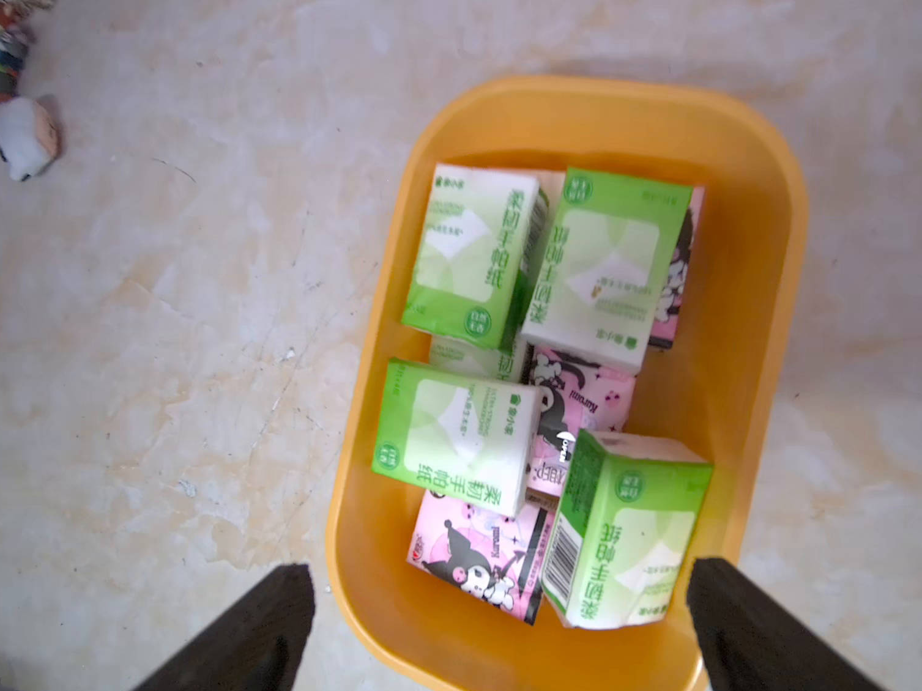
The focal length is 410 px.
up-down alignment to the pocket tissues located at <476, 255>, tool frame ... 4.6 centimetres up
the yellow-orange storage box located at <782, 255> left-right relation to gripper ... right
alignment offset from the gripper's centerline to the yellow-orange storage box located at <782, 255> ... 10.9 centimetres to the right; 5.2 centimetres up
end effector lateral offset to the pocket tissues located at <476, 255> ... 0.8 centimetres to the left
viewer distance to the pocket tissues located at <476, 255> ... 18.3 centimetres
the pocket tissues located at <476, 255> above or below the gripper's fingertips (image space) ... above
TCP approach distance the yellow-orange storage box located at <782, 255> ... 9.4 centimetres
